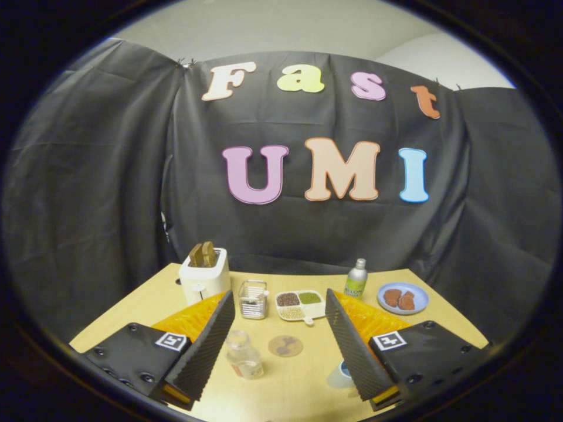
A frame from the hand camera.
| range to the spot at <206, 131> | 81 cm. |
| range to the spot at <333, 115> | 78 cm. |
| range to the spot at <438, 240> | 78 cm. |
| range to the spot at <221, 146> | 82 cm. |
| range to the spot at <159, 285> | 57 cm. |
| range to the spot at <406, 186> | 80 cm. |
